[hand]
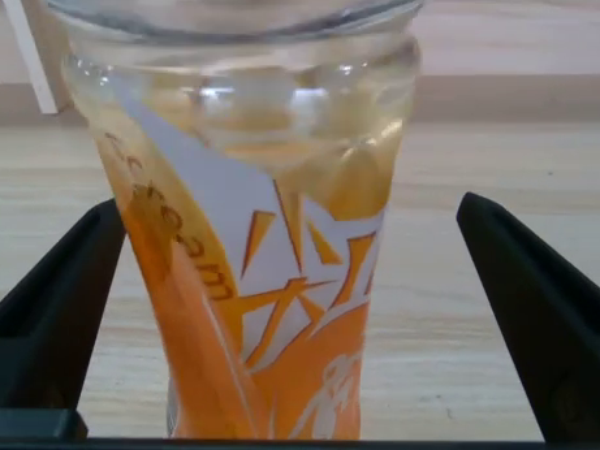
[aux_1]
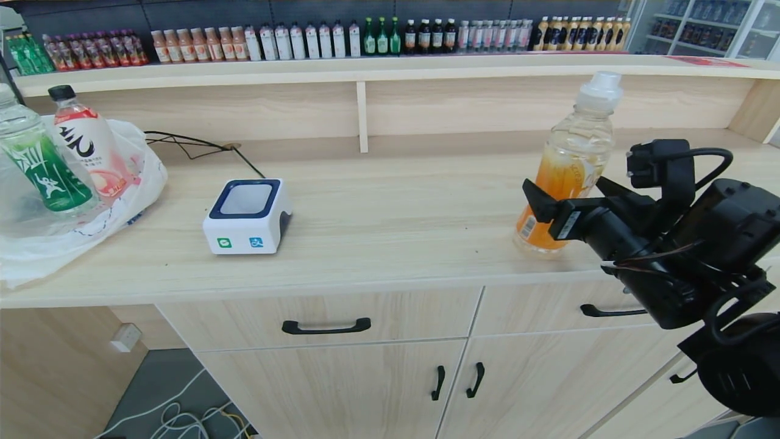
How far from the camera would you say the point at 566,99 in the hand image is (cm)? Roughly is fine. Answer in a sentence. It's roughly 45 centimetres from the lens.
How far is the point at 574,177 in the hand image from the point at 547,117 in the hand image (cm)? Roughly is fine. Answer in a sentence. That's roughly 11 centimetres.
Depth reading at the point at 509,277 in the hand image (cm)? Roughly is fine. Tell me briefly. 10 centimetres or so.
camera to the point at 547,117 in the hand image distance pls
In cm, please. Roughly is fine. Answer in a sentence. I'd estimate 42 centimetres.
